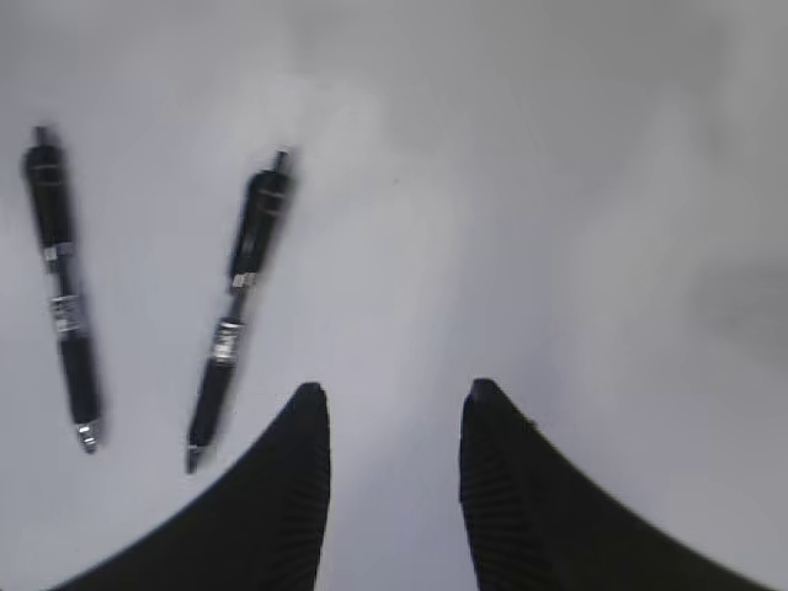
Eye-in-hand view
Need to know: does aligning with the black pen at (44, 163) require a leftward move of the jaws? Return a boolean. True
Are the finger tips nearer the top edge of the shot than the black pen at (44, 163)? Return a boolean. False.
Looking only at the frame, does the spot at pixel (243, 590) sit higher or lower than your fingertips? Lower.
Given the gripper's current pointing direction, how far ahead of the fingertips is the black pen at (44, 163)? ~16.6 cm.
